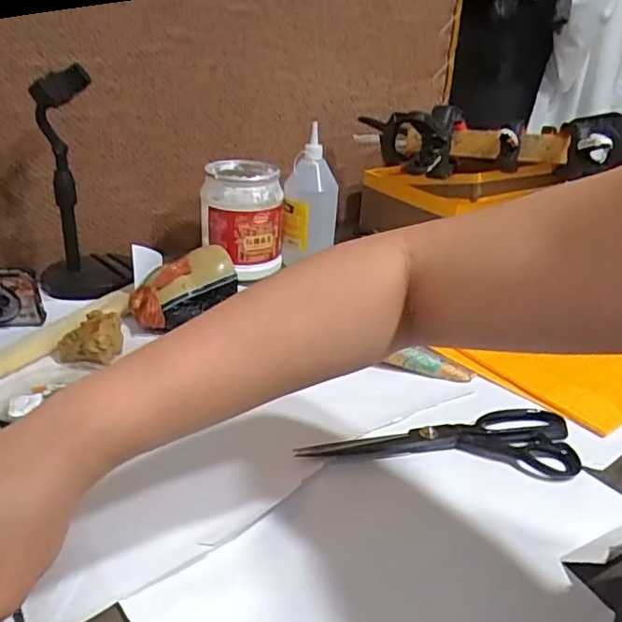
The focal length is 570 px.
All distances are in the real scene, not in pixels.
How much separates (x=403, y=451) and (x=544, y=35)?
3.956ft

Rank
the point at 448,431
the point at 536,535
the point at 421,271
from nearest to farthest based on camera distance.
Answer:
1. the point at 421,271
2. the point at 536,535
3. the point at 448,431

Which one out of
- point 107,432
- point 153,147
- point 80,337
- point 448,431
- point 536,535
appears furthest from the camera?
point 153,147

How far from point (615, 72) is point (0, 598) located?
5.041 feet

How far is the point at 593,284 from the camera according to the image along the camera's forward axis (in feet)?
0.870

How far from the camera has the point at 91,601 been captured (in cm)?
34.3

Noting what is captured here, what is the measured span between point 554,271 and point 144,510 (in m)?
0.317

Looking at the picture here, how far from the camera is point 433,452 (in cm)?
47.9

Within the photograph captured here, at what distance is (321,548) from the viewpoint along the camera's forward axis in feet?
1.269

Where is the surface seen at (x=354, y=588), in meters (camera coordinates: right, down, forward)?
(0.028, 0.178, 0.366)

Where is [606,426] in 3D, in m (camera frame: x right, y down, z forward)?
(0.273, 0.107, 0.529)

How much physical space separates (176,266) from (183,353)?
347mm

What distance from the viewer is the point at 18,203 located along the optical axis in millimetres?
779

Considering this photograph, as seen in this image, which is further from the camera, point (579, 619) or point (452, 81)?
point (452, 81)

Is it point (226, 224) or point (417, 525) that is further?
point (226, 224)

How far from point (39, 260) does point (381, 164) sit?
57.8 centimetres

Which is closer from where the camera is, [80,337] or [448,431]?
[448,431]

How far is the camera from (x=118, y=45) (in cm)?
74.3

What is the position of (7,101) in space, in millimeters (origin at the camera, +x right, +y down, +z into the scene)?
(-389, -268, 733)

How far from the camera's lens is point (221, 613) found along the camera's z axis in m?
0.343

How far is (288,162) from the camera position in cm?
96.3

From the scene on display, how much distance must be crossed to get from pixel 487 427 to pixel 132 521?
0.305 m

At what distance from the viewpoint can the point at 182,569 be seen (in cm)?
36.5
